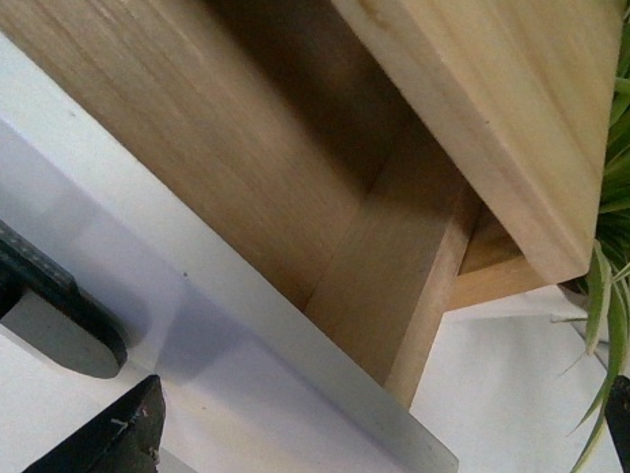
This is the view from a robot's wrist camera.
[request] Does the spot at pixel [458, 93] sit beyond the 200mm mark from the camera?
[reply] No.
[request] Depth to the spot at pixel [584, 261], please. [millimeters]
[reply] 128mm.
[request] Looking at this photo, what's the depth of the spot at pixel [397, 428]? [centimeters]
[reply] 9.8cm.
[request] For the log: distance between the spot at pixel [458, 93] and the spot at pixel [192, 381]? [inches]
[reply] 3.1in.
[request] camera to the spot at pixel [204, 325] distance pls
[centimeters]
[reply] 8.7cm.
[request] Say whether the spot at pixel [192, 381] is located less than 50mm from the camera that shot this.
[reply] No.
